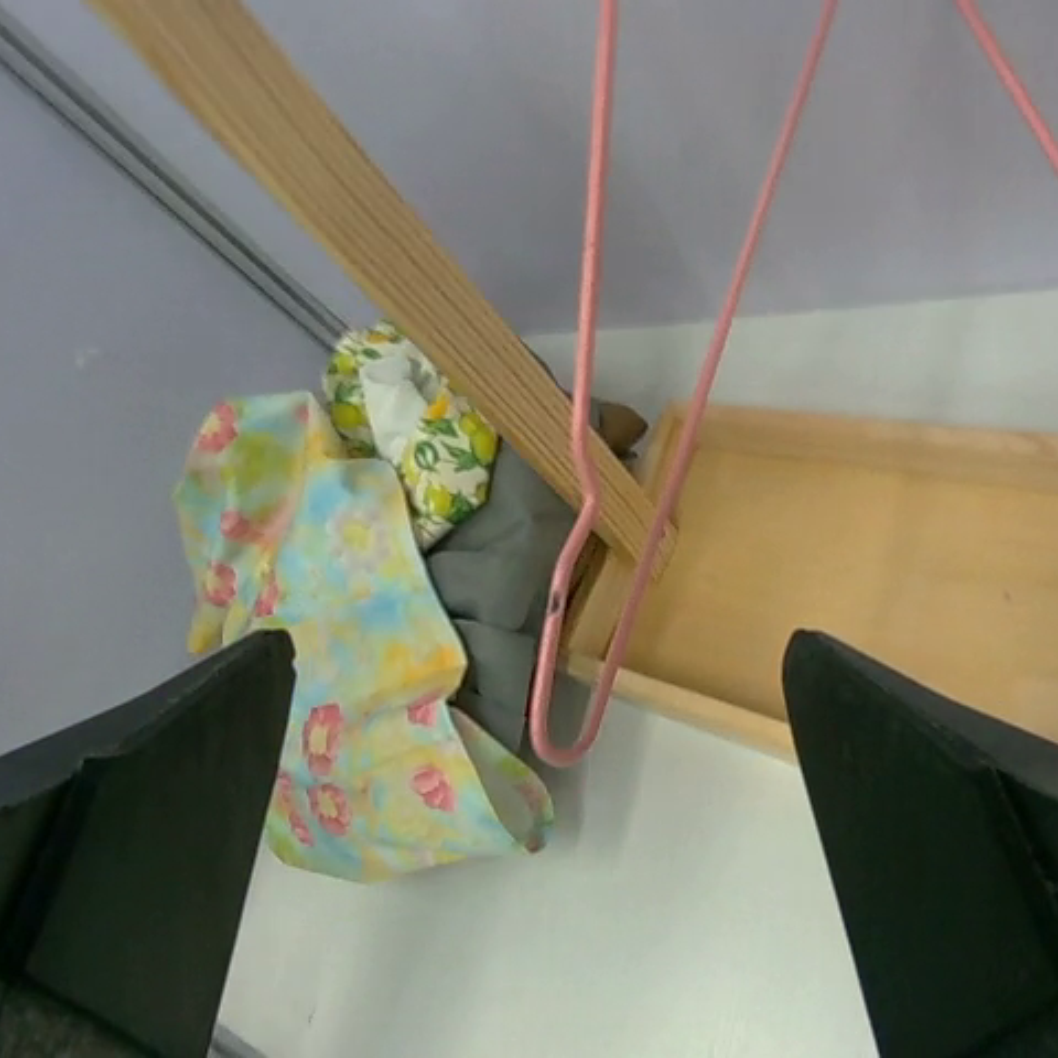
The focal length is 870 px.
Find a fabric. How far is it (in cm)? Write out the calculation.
Location: (393, 783)
Edge pixels: (214, 411), (430, 865)
Apparent size = √((430 - 214)² + (865 - 411)²) = 503 px
True size ≈ 36.3 cm
Depth = focal length · true size / apparent size = 870 · 36.3 / 503 = 62.8 cm
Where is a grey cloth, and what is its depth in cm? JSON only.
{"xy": [490, 567], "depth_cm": 56.4}
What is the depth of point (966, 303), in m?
0.66
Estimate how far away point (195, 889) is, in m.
0.11
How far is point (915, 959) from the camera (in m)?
0.10
